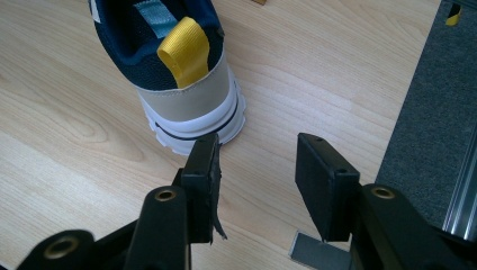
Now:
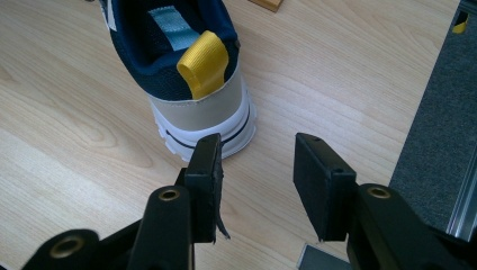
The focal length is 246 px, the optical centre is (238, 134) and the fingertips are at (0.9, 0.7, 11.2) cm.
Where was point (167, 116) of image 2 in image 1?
[154, 107]
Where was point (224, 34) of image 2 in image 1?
[205, 21]
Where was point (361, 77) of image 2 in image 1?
[349, 66]
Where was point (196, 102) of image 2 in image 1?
[181, 91]
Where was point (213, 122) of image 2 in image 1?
[200, 111]
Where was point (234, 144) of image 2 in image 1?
[223, 134]
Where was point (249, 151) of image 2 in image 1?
[239, 142]
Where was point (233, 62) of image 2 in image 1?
[217, 50]
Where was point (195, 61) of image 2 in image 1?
[174, 46]
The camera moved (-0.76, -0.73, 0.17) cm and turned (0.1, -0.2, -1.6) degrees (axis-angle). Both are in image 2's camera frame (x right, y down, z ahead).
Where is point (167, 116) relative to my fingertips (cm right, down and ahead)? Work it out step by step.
In image 1: (154, 107)
Lens distortion: small
Without the rotation = (154, 107) rotated by (-0.1, 0.2, 1.6) degrees = (156, 105)
Parallax in x = 156 - 167 = -11 px
Pixels from centre = 156 - 238 = -82 px
Depth = (focal length * move right - pixels from centre * move ahead) / parallax = (246 * (-0.76) - (-82) * 0.17) / (-11) = (-186.96 - (-13.94)) / (-11) = -173.02 / (-11) = 15.7 cm
Right of the camera = (x - centre x) * depth / focal length = (167 - 238) * 15.7 / 246 = -4.5 cm
Down from the camera = (y - centre y) * depth / focal length = (116 - 134) * 15.7 / 246 = -1.1 cm
From the fingertips = (right, down, depth) - fingertips = (-4.5, -1.1, 15.7) - (0.9, 0.7, 11.2) = (-5.4, -1.8, 4.5) cm
If I closed now, would that point be between the fingertips? no
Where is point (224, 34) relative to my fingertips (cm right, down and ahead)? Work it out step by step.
In image 1: (205, 21)
Lens distortion: small
Without the rotation = (205, 21) rotated by (-0.1, 0.2, 1.6) degrees = (209, 21)
Parallax in x = 209 - 224 = -15 px
Pixels from centre = 209 - 238 = -29 px
Depth = (focal length * move right - pixels from centre * move ahead) / parallax = (246 * (-0.76) - (-29) * 0.17) / (-15) = (-186.96 - (-4.93)) / (-15) = -182.03 / (-15) = 12.1 cm
Right of the camera = (x - centre x) * depth / focal length = (224 - 238) * 12.1 / 246 = -0.7 cm
Down from the camera = (y - centre y) * depth / focal length = (34 - 134) * 12.1 / 246 = -4.9 cm
From the fingertips = (right, down, depth) - fingertips = (-0.7, -4.9, 12.1) - (0.9, 0.7, 11.2) = (-1.6, -5.6, 0.9) cm
If I closed now, would that point be between the fingertips? no
